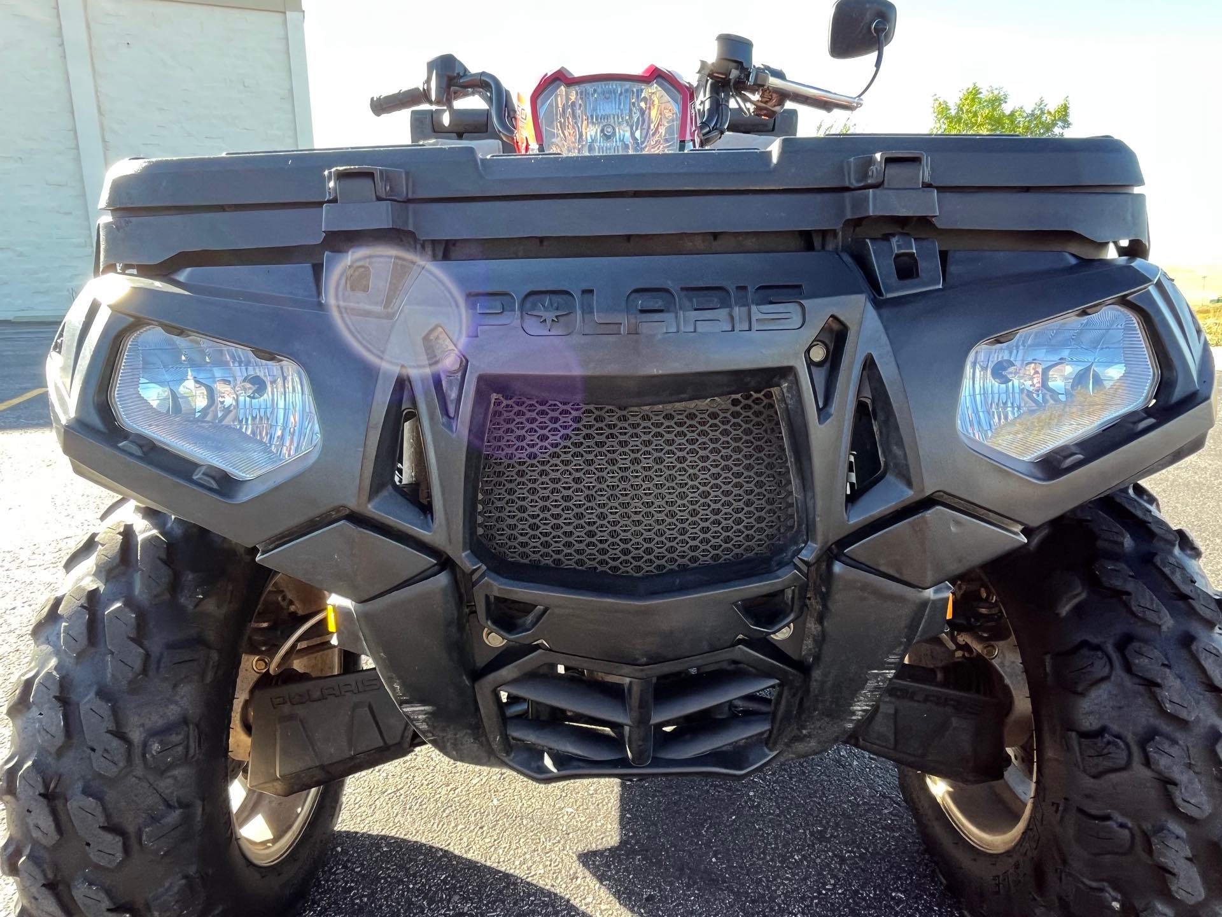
Q: How far does the black plastic rack lid extend at its longest? Roughly is fine.
A: Approx. 93 centimeters.
Q: Between the black plastic rack lid at pixel <629, 171> and the front bumper at pixel <631, 363>, what's the distance? Roughly is fine.
A: Approx. 19 centimeters.
Q: How far back from the lens is the front bumper? Roughly is fine.
A: Approx. 86 centimeters.
Q: How far does the black plastic rack lid lie from the point of view of this shot? Roughly is fine.
A: Approx. 93 centimeters.
